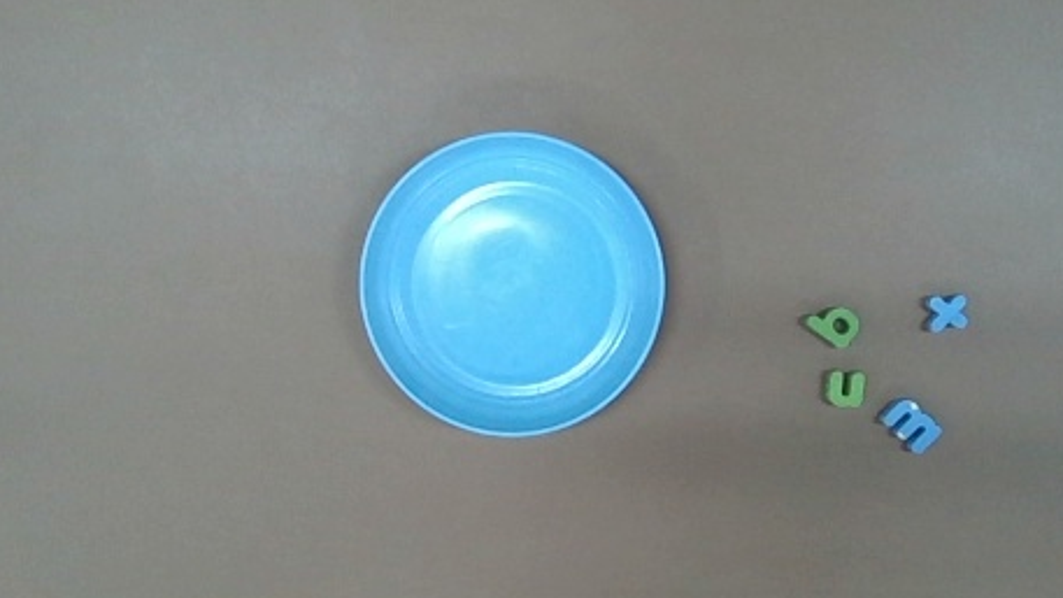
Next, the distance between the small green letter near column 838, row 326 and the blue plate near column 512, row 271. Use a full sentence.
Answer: Going straight from the small green letter near column 838, row 326 to the blue plate near column 512, row 271 covers 224mm.
